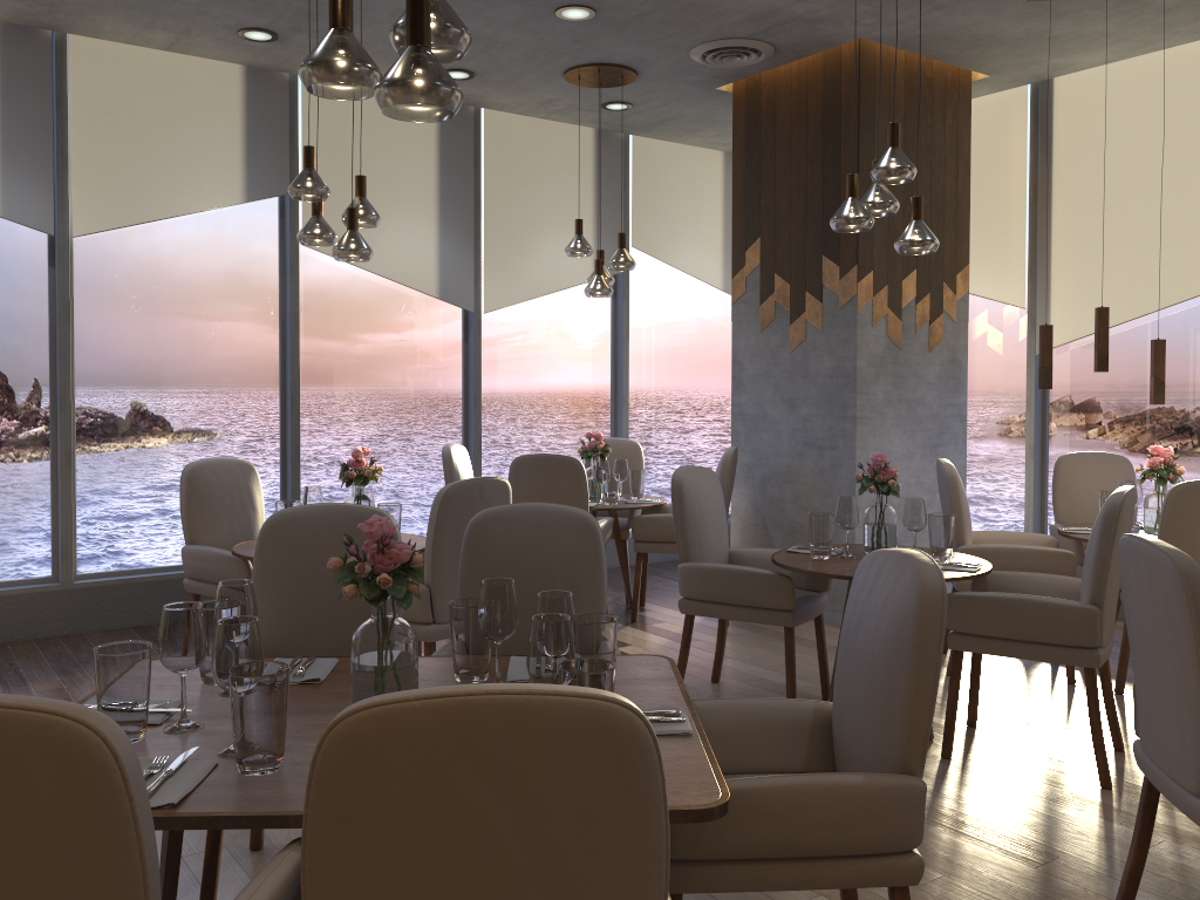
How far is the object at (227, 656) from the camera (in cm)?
190.7
